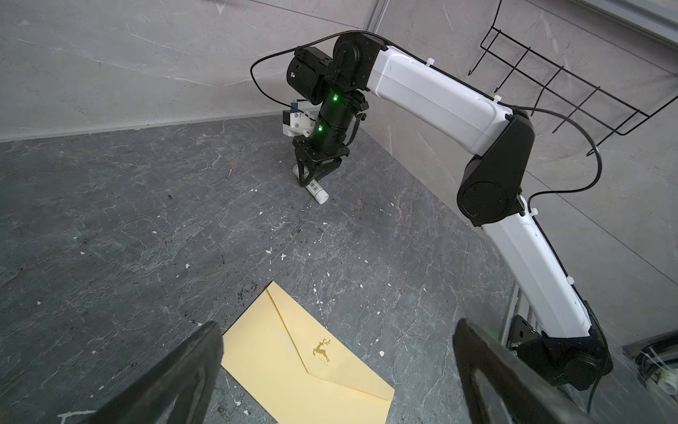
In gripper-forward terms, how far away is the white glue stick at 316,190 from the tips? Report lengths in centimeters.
40.3 cm
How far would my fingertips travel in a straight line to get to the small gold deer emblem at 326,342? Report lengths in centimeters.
27.1 cm
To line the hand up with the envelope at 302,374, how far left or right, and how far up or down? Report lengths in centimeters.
left by 4.3 cm and down by 22.6 cm
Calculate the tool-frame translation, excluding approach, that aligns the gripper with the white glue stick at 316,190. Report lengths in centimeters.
left by 4.2 cm and down by 12.1 cm
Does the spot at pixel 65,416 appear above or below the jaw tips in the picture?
below
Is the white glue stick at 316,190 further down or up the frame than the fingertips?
up
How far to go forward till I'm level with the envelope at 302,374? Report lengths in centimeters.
11.2 cm
